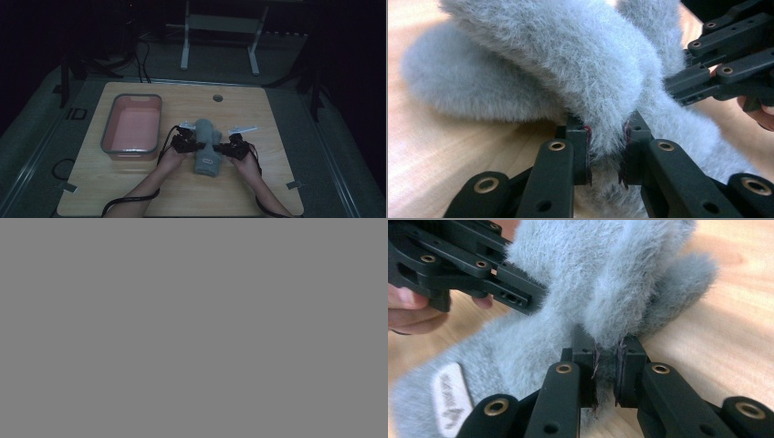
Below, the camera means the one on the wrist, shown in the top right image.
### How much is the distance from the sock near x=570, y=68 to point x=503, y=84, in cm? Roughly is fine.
approximately 4 cm

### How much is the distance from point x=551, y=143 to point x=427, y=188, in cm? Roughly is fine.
approximately 8 cm

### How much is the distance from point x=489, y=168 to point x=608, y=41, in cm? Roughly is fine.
approximately 10 cm

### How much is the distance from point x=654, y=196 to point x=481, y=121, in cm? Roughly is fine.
approximately 11 cm

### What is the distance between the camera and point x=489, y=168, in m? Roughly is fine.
approximately 0.12 m

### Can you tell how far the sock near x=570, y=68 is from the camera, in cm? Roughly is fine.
approximately 8 cm

